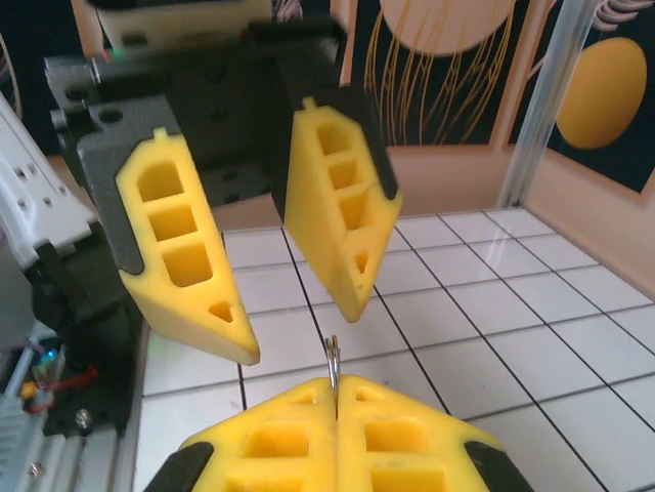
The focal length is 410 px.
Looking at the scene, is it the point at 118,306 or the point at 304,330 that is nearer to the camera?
the point at 118,306

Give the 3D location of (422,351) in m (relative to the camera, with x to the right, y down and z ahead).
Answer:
(0.113, 0.120, 0.482)

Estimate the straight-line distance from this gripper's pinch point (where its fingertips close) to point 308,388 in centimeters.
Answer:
1.3

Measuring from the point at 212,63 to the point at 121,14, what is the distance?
0.089ft

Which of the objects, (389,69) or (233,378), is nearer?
(233,378)

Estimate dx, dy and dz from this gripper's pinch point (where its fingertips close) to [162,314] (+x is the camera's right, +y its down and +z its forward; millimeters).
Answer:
(-45, -18, 11)

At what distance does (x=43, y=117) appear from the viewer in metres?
0.58

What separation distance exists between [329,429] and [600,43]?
86.0 centimetres

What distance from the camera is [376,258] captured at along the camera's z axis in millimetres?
118

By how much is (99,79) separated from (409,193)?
29.28 inches

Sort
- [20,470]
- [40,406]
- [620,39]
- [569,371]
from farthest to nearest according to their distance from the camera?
[620,39], [569,371], [40,406], [20,470]

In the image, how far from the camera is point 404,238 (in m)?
0.70

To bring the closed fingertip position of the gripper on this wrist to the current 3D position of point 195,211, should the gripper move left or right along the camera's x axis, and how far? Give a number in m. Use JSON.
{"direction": "left", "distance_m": 0.036}

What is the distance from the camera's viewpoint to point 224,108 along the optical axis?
136 millimetres

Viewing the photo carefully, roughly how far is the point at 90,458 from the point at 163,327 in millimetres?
332

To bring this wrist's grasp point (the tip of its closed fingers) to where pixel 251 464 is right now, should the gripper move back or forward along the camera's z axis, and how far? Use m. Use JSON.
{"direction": "back", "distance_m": 0.035}

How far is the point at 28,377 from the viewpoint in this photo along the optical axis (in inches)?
16.25

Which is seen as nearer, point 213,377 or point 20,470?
point 20,470

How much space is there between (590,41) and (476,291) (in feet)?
1.65

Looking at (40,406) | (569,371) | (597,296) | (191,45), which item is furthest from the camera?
(597,296)

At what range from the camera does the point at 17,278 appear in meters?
0.55

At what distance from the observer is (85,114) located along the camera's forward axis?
0.12 meters

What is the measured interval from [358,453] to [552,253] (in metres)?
0.73

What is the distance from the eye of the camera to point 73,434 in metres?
0.36

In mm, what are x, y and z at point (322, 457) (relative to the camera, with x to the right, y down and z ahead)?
(-1, 31, 60)

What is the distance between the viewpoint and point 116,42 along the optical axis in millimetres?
121

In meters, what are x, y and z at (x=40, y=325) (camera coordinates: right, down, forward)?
(-0.340, 0.089, 0.475)
